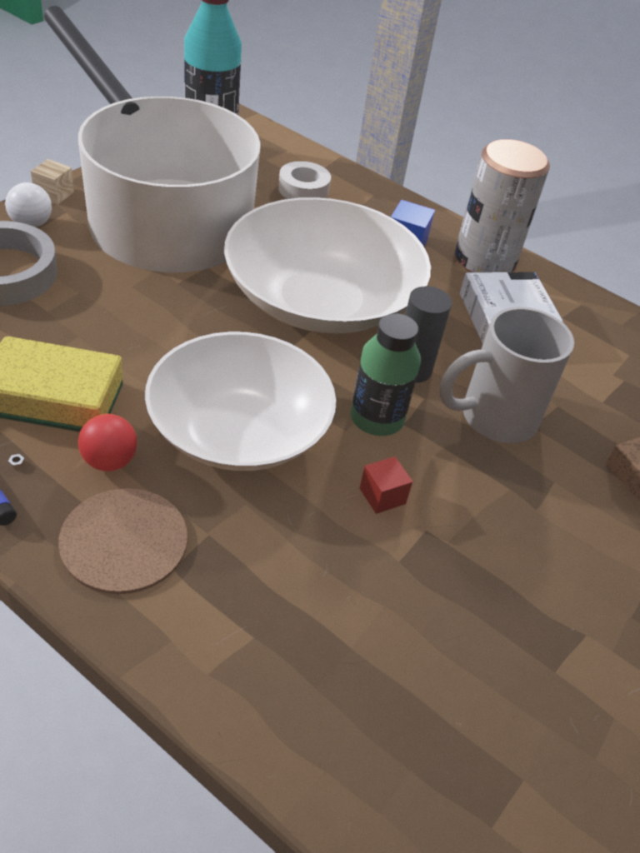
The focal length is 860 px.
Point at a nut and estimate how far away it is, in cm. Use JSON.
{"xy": [14, 459], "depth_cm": 64.9}
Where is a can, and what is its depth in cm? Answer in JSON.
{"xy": [501, 207], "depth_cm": 82.3}
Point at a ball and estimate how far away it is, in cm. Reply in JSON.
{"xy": [107, 442], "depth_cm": 62.5}
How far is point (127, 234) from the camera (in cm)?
80.6
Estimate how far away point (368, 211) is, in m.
0.857
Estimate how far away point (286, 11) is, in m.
3.652
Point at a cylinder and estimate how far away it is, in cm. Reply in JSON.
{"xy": [429, 323], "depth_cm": 71.4}
